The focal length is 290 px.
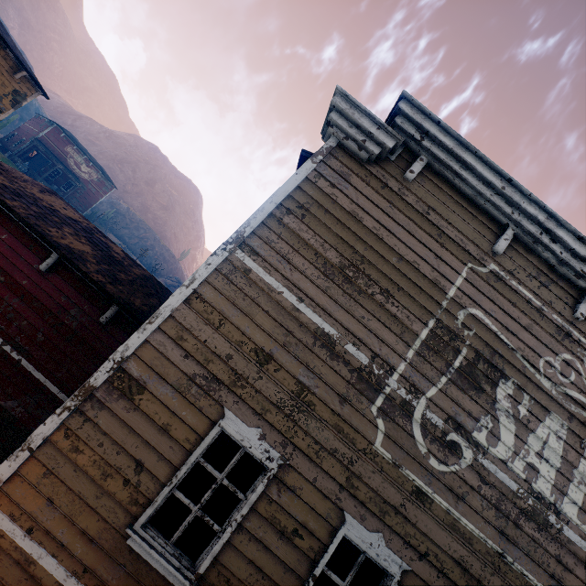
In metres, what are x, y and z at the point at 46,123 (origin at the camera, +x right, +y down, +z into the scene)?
(-31.79, -21.88, 37.75)

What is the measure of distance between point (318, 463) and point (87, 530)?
2711mm

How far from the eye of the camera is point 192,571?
3.34m

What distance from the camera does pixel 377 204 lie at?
476 cm

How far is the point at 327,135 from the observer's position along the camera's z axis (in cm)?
500

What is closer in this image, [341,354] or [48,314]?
[341,354]

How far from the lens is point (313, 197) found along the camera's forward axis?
4.62 metres

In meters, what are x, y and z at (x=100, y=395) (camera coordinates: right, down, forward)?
(-2.36, 1.25, 3.59)

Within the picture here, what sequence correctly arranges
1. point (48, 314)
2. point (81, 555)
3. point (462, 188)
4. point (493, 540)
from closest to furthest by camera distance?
point (81, 555) → point (493, 540) → point (462, 188) → point (48, 314)

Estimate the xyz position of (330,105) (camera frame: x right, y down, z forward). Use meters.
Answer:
(0.62, -3.06, 4.79)

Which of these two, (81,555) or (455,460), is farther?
(455,460)

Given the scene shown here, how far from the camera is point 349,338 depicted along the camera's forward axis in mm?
4219

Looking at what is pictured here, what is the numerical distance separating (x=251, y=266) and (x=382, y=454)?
10.3 ft

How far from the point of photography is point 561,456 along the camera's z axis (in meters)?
4.31

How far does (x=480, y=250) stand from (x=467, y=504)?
377 centimetres

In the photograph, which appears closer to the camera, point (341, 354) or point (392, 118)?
point (341, 354)

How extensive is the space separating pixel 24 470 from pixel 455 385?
5.56m

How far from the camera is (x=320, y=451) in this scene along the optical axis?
3.83 meters

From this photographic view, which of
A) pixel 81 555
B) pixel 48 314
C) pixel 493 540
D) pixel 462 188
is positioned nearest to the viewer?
pixel 81 555

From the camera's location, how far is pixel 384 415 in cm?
405

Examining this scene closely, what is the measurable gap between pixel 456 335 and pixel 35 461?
5719 mm

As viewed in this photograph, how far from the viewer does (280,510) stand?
362 centimetres

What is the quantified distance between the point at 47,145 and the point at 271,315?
48.8 metres
